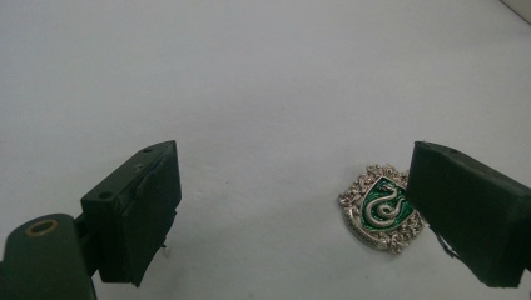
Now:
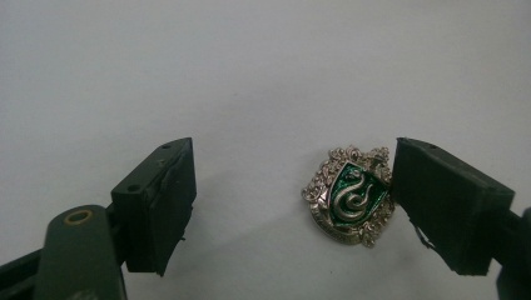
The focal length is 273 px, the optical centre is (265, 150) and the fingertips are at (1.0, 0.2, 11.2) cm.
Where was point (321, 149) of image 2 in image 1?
[358, 161]
